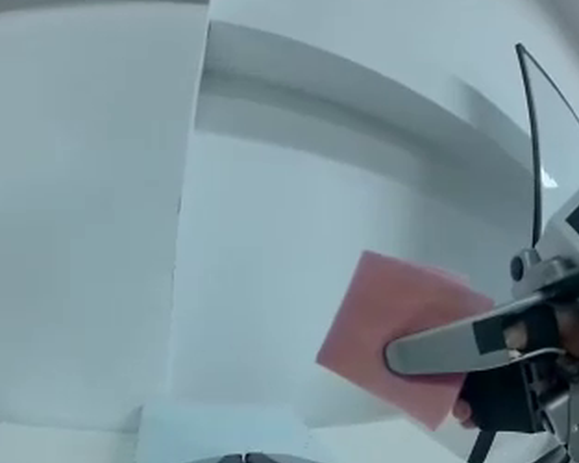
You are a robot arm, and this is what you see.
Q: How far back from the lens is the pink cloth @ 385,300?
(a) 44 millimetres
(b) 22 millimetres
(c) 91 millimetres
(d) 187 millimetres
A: (d) 187 millimetres
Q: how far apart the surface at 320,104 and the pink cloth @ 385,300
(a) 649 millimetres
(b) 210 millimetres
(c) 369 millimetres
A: (a) 649 millimetres
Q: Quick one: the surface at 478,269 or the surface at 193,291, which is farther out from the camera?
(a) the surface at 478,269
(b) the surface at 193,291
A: (a) the surface at 478,269
